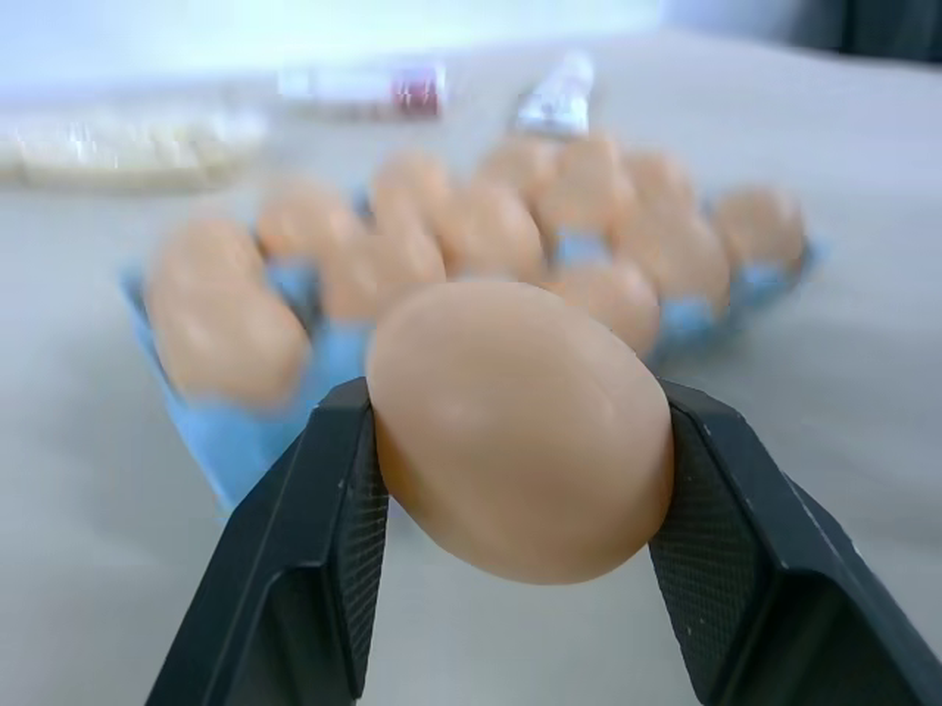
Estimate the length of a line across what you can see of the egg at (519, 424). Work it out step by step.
True span ~ 4.4 cm
Endpoints: (519, 283), (519, 580)
Span in pixels = 580 - 283 = 297 px
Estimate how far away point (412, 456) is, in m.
0.080
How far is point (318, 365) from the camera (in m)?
0.164
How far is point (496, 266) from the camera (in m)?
0.198
